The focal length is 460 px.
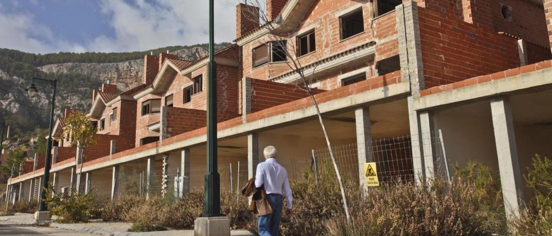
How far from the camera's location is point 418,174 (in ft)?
30.5

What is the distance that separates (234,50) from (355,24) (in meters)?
8.00

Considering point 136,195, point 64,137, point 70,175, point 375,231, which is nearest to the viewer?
point 375,231

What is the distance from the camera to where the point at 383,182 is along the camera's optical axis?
9953 millimetres

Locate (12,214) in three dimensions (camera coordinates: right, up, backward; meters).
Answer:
(-15.66, -5.75, -27.59)

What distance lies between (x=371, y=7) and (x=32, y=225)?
1514 centimetres

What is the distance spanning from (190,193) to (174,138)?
5798mm

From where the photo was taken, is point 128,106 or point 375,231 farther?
point 128,106

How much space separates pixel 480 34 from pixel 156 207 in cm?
1068

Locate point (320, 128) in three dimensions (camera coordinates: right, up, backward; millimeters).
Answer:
(1457, -331, -15164)

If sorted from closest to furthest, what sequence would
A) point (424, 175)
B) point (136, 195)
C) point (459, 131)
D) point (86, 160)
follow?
point (424, 175) → point (459, 131) → point (136, 195) → point (86, 160)

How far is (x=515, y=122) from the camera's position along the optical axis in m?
14.0

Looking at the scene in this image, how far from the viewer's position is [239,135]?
1566 centimetres

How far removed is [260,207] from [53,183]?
1324 inches

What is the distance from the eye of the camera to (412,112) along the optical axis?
34.0 feet

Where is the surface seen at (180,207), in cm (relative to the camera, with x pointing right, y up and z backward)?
(-265, -251, -1297)

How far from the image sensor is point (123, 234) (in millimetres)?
11445

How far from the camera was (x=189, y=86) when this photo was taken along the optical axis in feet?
91.7

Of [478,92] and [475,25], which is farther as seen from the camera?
[475,25]

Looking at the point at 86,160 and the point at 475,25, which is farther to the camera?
the point at 86,160

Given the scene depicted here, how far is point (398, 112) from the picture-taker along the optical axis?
12945mm

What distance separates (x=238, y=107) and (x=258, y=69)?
2826mm

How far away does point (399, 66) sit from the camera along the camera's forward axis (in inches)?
679
